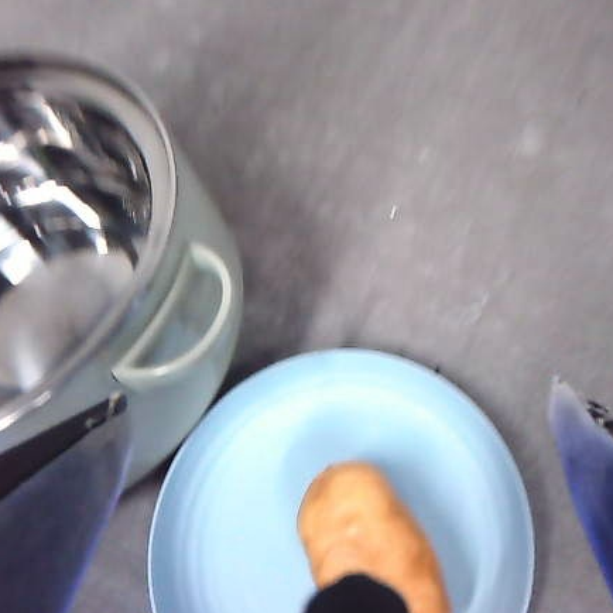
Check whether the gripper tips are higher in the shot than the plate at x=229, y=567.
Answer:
yes
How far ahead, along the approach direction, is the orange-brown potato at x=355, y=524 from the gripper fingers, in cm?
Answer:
approx. 12 centimetres
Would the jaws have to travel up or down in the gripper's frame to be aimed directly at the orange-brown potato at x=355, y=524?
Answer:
down
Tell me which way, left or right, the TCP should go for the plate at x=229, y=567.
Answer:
left
